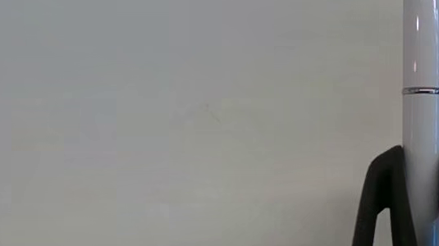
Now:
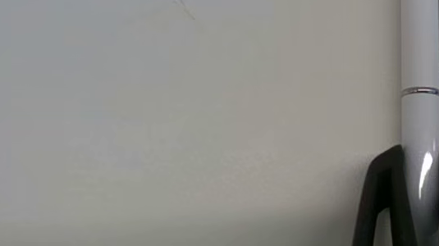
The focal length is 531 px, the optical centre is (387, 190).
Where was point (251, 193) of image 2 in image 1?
out of view
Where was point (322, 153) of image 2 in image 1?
[324, 221]
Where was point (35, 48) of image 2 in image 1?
[87, 142]
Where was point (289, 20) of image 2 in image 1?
[294, 110]
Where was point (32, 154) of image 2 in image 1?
[84, 229]
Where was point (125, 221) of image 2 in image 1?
out of view
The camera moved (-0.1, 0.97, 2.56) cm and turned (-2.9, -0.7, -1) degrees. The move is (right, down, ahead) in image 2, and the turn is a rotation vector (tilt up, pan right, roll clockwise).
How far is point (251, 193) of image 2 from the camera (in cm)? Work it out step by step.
Match in image 1: out of view, so can't triangulate
Depth ≈ 12.2 cm
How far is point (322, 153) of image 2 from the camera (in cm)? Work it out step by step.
Match in image 1: (324, 221)
Lens distortion: small
With the camera's turn undone = (324, 221) rotated by (2.9, 0.7, 1) degrees = (330, 193)
Disparity in y = 193 - 153 = 40 px
Pixels from centre = 193 - 190 = 3 px
Depth = (focal length × move down - pixels from centre × move ahead) / disparity = (531 × 0.97 - 3 × 2.56) / 40 = (515.07 - 7.68) / 40 = 507.39 / 40 = 12.7 cm
